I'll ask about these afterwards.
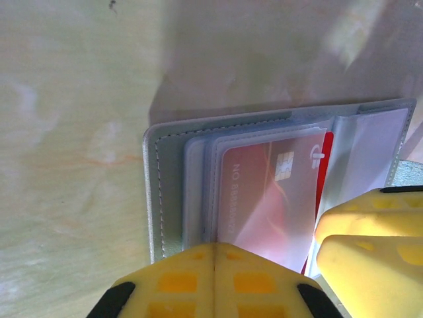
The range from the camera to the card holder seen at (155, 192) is 82 mm.
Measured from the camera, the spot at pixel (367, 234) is 110 mm away.
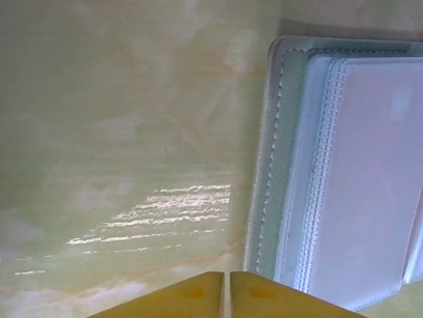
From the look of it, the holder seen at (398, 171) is 138 mm from the camera.
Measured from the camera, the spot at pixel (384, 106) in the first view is 135 mm away.
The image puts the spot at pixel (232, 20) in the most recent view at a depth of 103 mm.
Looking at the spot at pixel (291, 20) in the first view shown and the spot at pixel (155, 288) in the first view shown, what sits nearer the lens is the spot at pixel (155, 288) in the first view shown.
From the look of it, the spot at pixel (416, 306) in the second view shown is 200 mm from the camera.
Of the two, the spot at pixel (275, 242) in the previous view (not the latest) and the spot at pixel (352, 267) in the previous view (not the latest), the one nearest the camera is the spot at pixel (352, 267) in the previous view (not the latest).
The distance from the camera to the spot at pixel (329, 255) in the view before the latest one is 97 mm.
